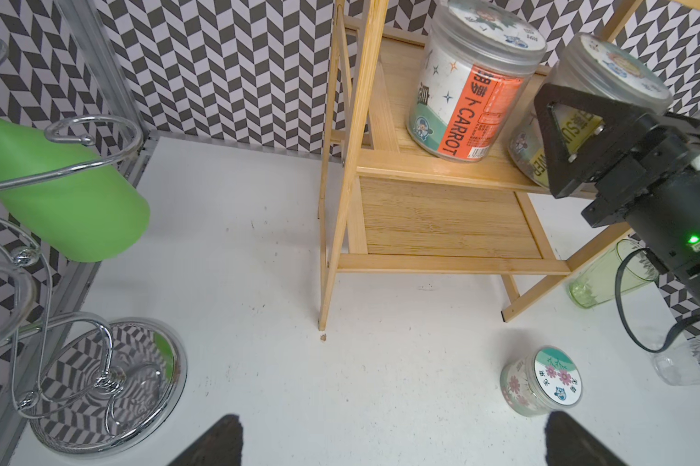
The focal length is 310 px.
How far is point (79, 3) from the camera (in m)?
0.430
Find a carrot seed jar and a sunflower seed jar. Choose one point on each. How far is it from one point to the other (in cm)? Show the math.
Carrot seed jar: at (465, 92), depth ≈ 21.9 cm
Sunflower seed jar: at (613, 69), depth ≈ 22.7 cm
Offset in the image plane ≈ 11.2 cm
Depth offset = 22.7 - 21.9 = 0.8 cm
Distance = √(offset in the image plane² + depth offset²) = √(11.2² + 0.8²) = 11.2 cm
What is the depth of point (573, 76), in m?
0.236
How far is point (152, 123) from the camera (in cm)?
59.3
